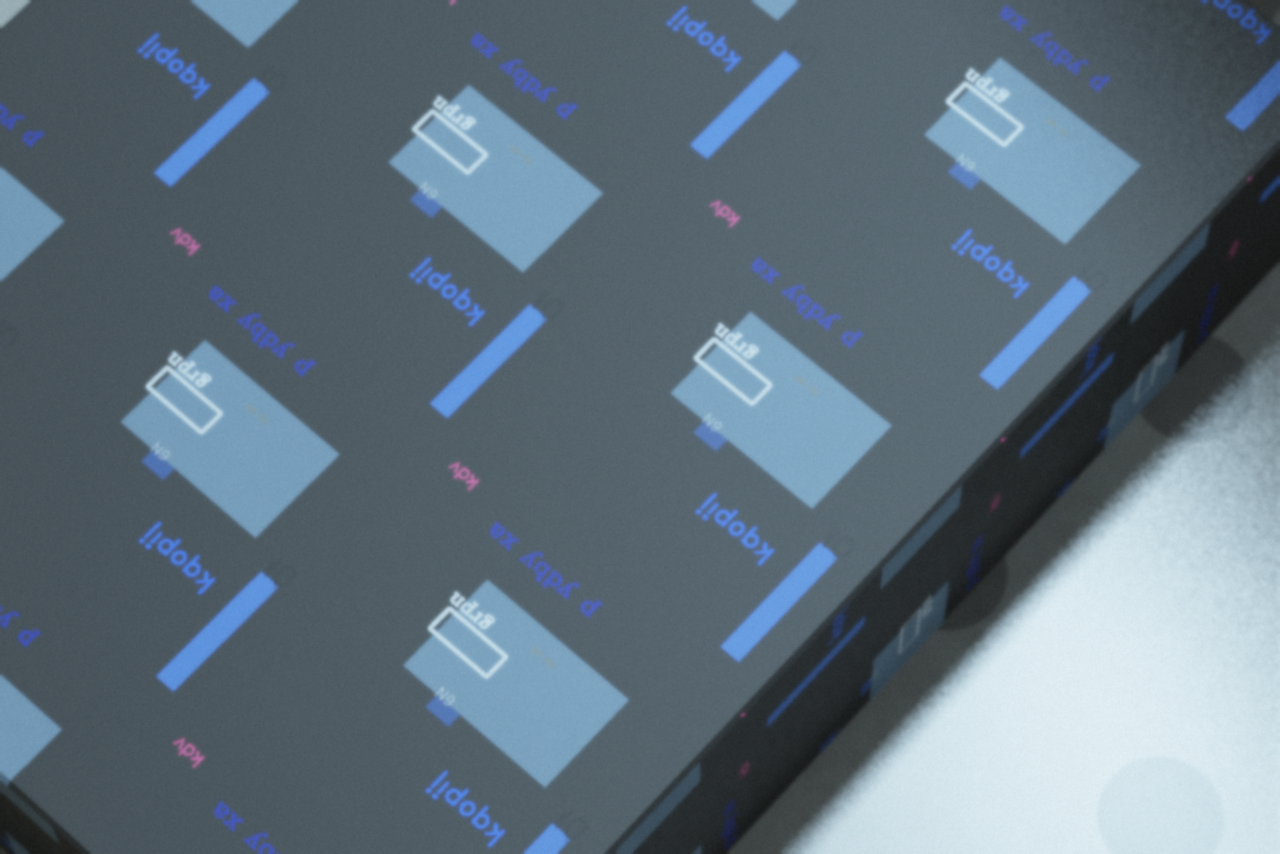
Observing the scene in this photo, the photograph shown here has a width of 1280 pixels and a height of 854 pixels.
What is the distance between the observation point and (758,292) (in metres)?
0.621

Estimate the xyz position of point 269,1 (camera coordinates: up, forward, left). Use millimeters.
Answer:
(64, 642, 56)

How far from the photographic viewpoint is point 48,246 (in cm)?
62.6

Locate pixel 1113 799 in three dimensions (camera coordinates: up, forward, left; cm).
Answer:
(-5.7, 64.9, -7.2)

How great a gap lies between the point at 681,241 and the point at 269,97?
66 mm

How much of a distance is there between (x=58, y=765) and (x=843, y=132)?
5.84 inches

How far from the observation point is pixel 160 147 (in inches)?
24.91

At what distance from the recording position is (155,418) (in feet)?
2.018

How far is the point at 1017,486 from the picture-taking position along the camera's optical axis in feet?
2.096

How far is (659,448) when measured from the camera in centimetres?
61.2

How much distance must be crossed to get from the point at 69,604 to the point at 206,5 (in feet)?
0.321

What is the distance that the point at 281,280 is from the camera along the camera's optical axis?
62.3 centimetres

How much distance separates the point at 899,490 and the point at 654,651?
43 millimetres

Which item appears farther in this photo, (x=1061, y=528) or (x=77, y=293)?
(x=1061, y=528)

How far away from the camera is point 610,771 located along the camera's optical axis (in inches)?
23.32

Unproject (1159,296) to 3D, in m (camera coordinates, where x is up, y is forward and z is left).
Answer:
(0.019, 0.631, -0.077)

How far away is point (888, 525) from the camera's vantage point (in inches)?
23.87

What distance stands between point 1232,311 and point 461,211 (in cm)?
13.2

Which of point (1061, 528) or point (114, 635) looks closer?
point (114, 635)

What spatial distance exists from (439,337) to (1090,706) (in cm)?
11.8
